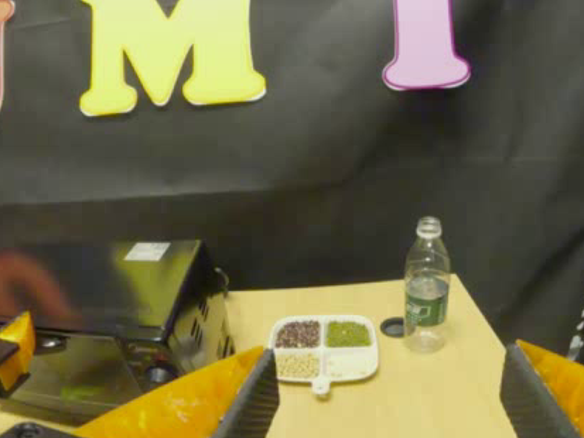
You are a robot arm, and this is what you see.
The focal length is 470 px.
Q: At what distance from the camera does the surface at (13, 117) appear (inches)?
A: 28.7in
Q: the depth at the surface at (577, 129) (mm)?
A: 764mm
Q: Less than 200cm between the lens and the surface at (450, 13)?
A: yes
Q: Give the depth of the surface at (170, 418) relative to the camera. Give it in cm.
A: 10.8cm
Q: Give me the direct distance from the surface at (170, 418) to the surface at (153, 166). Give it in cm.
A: 76.5cm
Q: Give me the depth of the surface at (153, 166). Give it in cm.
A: 81.9cm
